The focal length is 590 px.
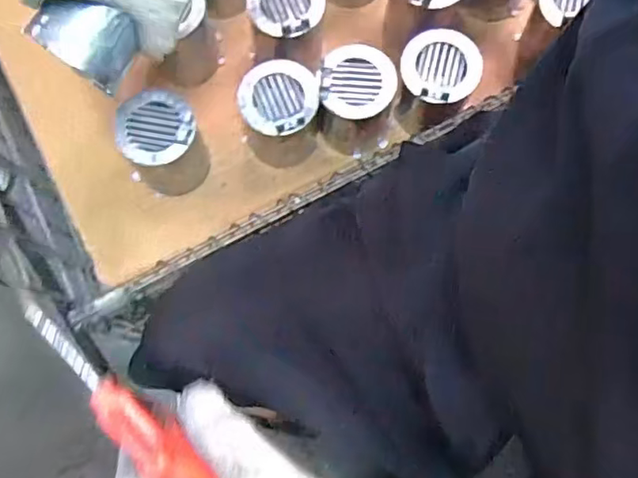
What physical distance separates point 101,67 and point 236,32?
0.291m

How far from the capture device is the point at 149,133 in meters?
0.638

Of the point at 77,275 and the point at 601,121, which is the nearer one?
the point at 601,121

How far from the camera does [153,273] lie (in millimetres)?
619

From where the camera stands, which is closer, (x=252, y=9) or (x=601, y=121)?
(x=601, y=121)

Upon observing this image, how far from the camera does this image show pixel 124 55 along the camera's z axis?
0.536 meters

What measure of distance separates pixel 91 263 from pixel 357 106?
14.45 inches

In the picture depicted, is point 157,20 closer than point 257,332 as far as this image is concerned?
Yes

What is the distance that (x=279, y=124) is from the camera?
63.7 cm

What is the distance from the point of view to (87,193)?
0.745m

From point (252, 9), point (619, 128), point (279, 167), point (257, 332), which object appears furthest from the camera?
point (279, 167)

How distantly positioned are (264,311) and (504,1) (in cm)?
53.8

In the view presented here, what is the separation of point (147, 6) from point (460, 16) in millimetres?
469

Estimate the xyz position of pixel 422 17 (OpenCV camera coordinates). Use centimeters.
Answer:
(13.0, -28.0, 74.0)

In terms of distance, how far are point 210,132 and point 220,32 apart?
0.477 feet

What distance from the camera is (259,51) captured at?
784 millimetres

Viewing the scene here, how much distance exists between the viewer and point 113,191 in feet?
2.471

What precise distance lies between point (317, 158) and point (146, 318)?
0.293 m

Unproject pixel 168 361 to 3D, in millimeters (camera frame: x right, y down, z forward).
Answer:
(-155, 127, 607)

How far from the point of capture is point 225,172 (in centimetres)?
73.6

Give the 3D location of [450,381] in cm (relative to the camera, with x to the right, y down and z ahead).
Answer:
(8.9, 9.7, 39.7)

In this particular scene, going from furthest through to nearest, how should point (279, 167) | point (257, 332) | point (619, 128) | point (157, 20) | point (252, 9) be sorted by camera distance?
point (279, 167)
point (252, 9)
point (257, 332)
point (157, 20)
point (619, 128)

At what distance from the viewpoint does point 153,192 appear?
0.737 meters
